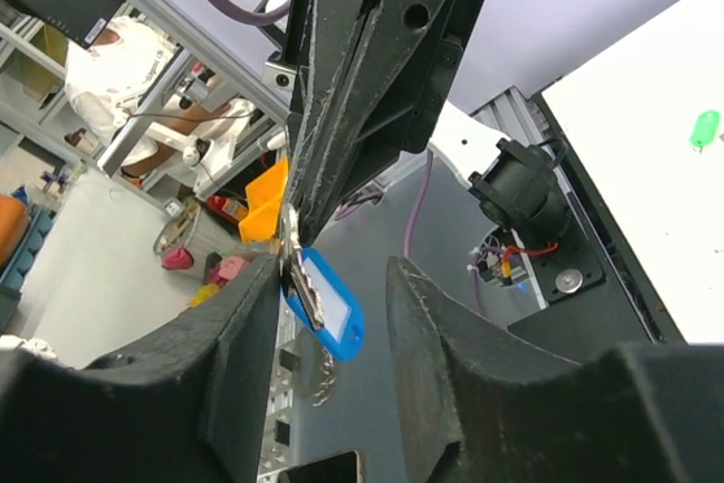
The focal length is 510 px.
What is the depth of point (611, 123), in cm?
65.3
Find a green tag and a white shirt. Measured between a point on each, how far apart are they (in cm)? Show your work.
Green tag: at (703, 134), depth ~ 55.7 cm
White shirt: at (113, 73), depth ~ 138.3 cm
Difference in the image plane ~ 105.8 cm
Depth difference = 138.3 - 55.7 = 82.6 cm
Distance = sqrt(difference in the image plane**2 + depth difference**2) = sqrt(105.8**2 + 82.6**2) = 134.2 cm
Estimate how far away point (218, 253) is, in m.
2.849
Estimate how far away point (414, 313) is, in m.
0.098
